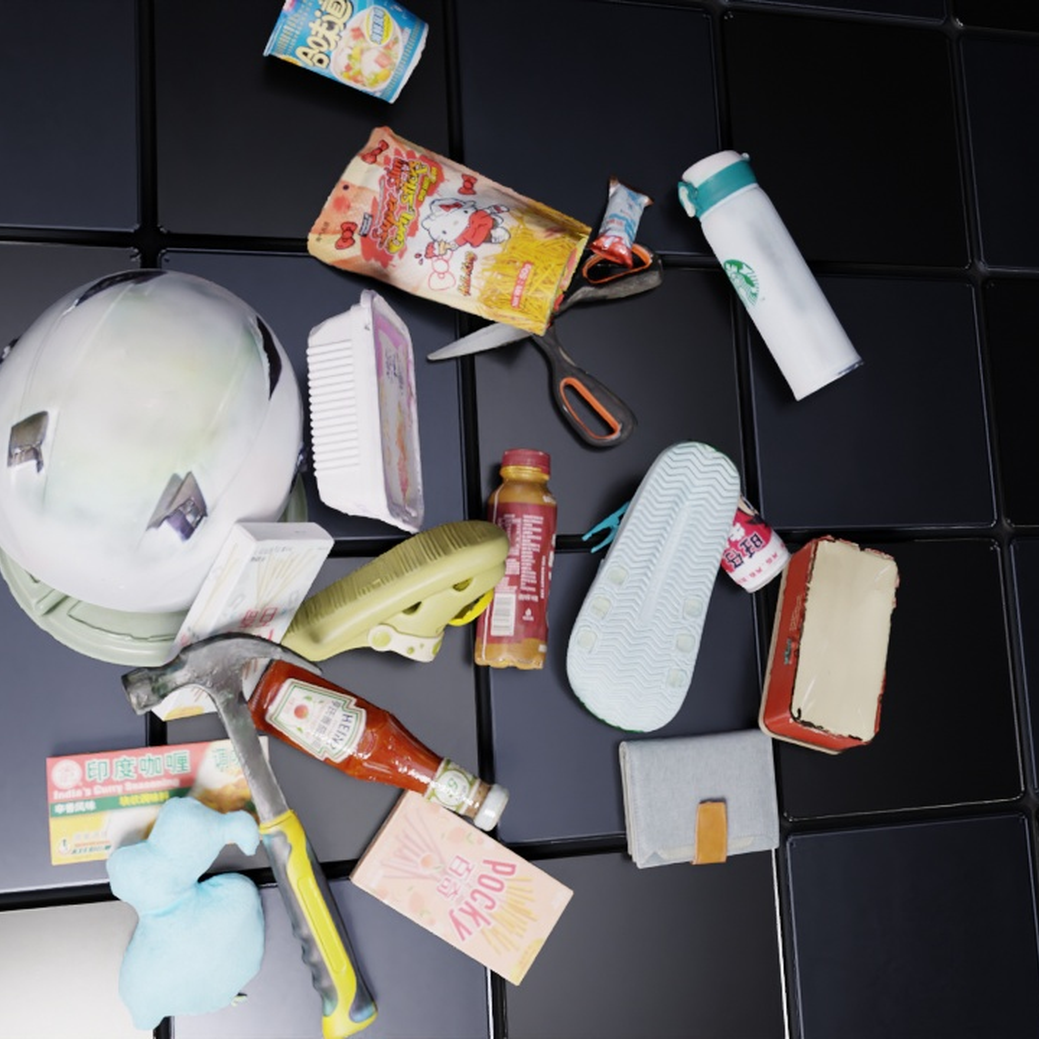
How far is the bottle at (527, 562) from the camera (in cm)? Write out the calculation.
Opposite edges: (527, 448), (509, 667)
Actual size across the view ≈ 17.8 cm
Size in pixels = √((527 − 509)² + (667 − 448)²) = 220 px
Focal length ≈ 1320 px
Distance = focal length × actual size / size in pixels = 1320 × 17.8 / 220 = 106.8 cm
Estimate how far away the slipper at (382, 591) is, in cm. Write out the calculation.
Opposite edges: (301, 655), (506, 533)
Actual size across the view ≈ 18.4 cm
Size in pixels = √((506 − 301)² + (655 − 533)²) = 239 px
Distance = focal length × actual size / size in pixels = 1320 × 18.4 / 239 = 101.6 cm
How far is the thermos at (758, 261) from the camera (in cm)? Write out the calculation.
Opposite edges: (703, 159), (829, 385)
Actual size across the view ≈ 22.8 cm
Size in pixels = √((829 − 703)² + (385 − 159)²) = 259 px
Distance = focal length × actual size / size in pixels = 1320 × 22.8 / 259 = 116.2 cm
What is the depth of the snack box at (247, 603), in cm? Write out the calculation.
Opposite edges: (289, 523), (187, 717)
Actual size across the view ≈ 15.8 cm
Size in pixels = √((289 − 187)² + (717 − 523)²) = 219 px
Distance = focal length × actual size / size in pixels = 1320 × 15.8 / 219 = 95.2 cm
